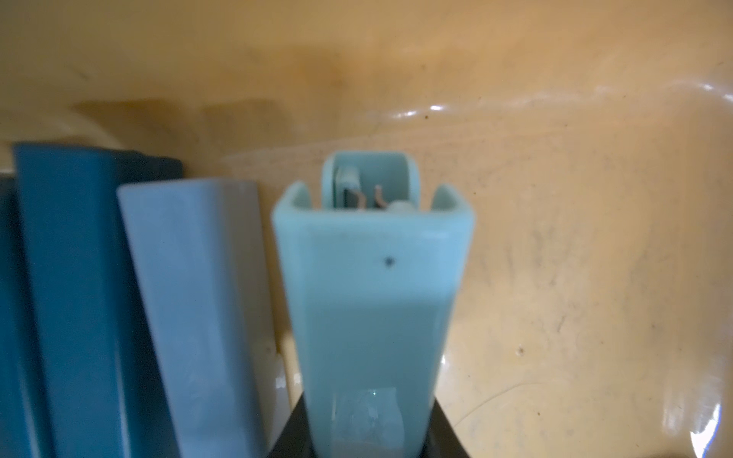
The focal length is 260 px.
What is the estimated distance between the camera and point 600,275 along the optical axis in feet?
0.371

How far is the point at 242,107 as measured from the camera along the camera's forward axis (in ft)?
0.281

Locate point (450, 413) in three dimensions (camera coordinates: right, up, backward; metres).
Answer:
(0.040, -0.081, -0.119)

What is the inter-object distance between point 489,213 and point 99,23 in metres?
0.121

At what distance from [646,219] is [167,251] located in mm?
179

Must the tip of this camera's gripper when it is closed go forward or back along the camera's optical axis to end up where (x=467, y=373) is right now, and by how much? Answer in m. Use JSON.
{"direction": "forward", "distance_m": 0.021}

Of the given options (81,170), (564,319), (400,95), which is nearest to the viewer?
(81,170)

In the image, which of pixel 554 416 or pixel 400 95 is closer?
pixel 400 95

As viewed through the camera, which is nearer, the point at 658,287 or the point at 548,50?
the point at 548,50

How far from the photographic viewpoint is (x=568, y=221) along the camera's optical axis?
10.8 cm

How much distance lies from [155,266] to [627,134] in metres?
0.172

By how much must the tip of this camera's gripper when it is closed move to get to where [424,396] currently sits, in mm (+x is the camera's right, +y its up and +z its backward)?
(13, 16, 40)

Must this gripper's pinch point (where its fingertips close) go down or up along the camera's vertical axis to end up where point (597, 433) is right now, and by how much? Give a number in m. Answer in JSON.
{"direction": "down", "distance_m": 0.045}

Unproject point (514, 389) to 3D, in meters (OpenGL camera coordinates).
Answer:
(0.069, -0.071, -0.119)

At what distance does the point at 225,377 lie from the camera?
76mm

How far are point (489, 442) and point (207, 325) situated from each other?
137 mm

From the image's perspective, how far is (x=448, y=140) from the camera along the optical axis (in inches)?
3.94

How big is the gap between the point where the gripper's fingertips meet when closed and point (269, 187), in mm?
75

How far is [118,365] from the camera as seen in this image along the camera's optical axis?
75 millimetres

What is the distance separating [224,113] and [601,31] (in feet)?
0.380

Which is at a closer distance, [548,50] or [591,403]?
[548,50]

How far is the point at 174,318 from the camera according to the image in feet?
0.235

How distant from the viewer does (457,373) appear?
116 millimetres

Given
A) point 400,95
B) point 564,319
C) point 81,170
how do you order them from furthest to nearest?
1. point 564,319
2. point 400,95
3. point 81,170

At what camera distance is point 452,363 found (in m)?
0.115

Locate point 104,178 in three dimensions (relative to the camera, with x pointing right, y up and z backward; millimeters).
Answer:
(-69, 12, -67)
